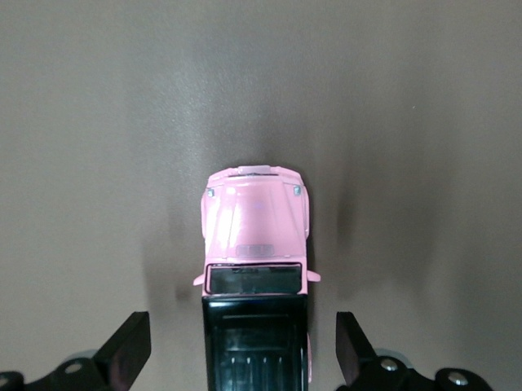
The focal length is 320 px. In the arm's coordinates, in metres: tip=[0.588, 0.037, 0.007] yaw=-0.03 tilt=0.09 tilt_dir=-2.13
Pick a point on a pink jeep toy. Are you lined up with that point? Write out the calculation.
Pink jeep toy: at (257, 270)
Where the gripper would land: (243, 318)
Offset right in the picture ≈ 0.010 m
Offset up in the picture ≈ 0.037 m
Picture right, in the arm's axes = (cos(yaw), sin(yaw)) = (cos(-0.03), sin(-0.03)) = (1.000, -0.030)
Picture up, in the arm's axes = (-sin(yaw), cos(yaw)) = (0.030, 1.000)
Move = offset right × picture right + offset up × picture up = 0.010 × (1.000, -0.030) + 0.037 × (0.030, 1.000) = (0.011, 0.037) m
Goal = tip + move = (0.588, 0.037) + (0.011, 0.037) = (0.599, 0.074) m
Distance to move = √(0.011² + 0.037²) = 0.039 m
Lined up (within 0.02 m)? 0.039 ≥ 0.02, so no
